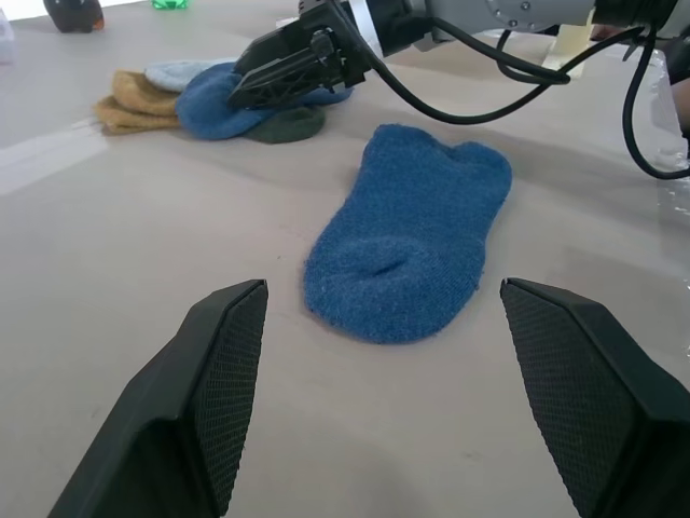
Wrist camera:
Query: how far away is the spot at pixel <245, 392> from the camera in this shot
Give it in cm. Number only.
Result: 8.3
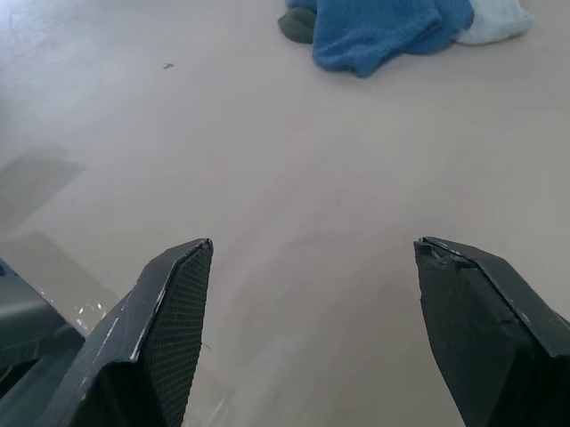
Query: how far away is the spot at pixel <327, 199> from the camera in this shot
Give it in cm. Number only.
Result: 19.0
